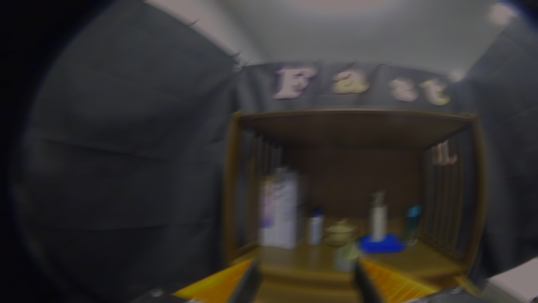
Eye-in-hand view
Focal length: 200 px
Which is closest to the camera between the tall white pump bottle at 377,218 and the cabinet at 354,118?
The cabinet
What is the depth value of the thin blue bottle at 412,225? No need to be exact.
444 mm
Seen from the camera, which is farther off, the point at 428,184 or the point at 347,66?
The point at 347,66
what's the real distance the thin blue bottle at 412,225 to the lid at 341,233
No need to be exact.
236 mm
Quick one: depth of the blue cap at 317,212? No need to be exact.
554 mm
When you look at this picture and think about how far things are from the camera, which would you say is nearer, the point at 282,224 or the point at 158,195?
The point at 282,224
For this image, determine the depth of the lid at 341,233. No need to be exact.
498 mm
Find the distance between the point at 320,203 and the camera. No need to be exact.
667 mm
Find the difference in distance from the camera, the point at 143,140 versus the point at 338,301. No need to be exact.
492 mm
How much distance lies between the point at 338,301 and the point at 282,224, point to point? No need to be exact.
297 mm
